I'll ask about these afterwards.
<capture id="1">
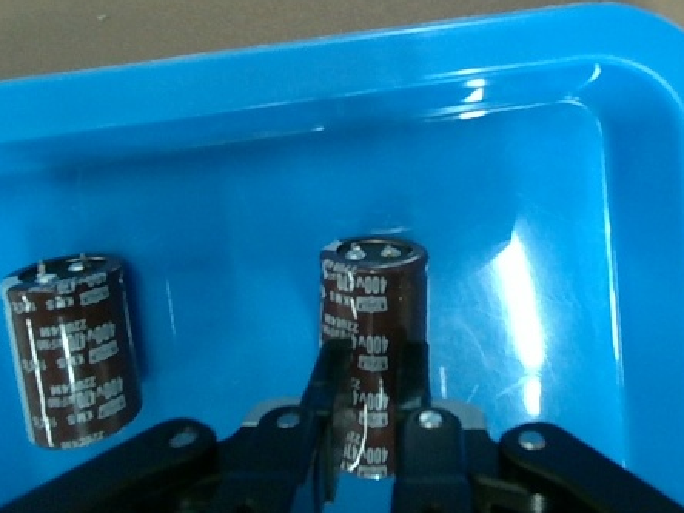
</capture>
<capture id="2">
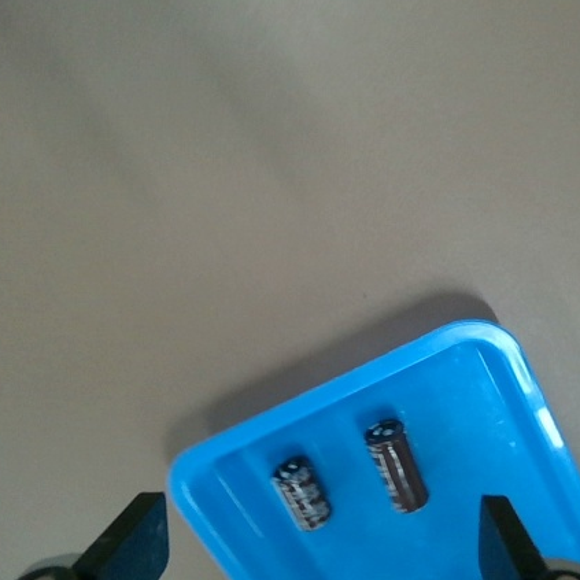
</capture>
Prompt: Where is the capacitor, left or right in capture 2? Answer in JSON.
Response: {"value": "right"}

